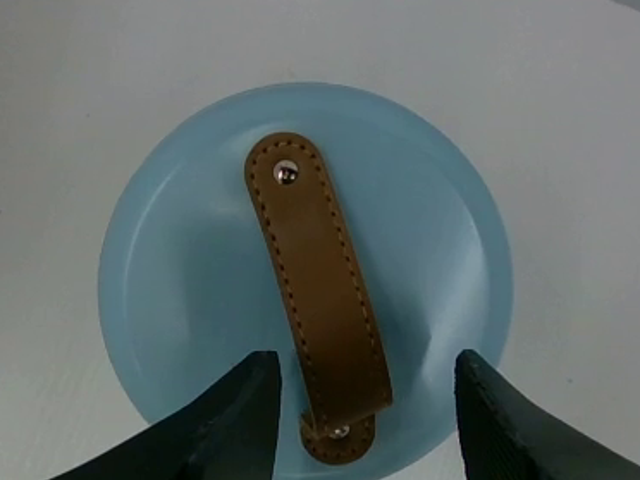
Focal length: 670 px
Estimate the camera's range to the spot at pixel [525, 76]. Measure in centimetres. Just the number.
36.7
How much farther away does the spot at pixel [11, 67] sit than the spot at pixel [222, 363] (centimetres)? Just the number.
17.6
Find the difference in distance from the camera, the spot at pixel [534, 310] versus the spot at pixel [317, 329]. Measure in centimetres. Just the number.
19.4
